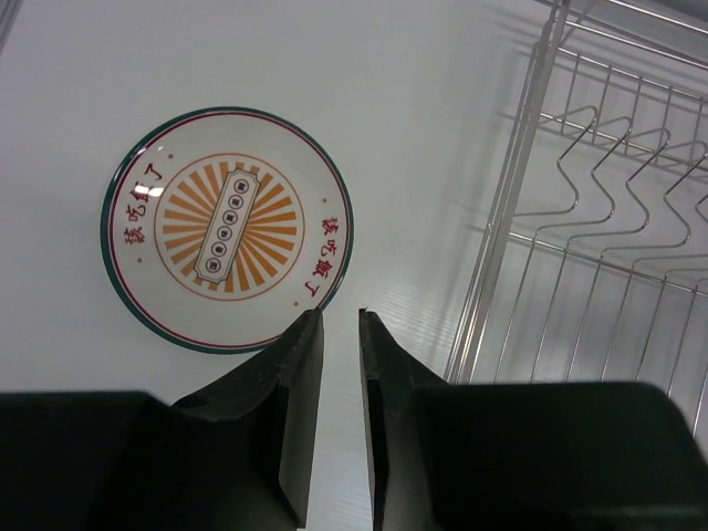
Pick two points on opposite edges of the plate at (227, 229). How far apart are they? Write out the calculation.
Actual span ≈ 20.0 cm
Edge pixels: (122, 298), (329, 156)
Span in pixels = √((329 − 122)² + (298 − 156)²) = 251 px
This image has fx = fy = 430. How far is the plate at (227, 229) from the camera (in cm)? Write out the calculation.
Depth = focal length × actual span / span in pixels = 430 × 20.0 / 251 = 34.3 cm
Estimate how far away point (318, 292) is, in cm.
35.8
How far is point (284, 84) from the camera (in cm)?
37.5
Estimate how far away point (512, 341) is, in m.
0.369
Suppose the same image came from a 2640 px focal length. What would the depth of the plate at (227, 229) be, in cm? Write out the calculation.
Depth = focal length × actual span / span in pixels = 2640 × 20.0 / 251 = 210.4 cm
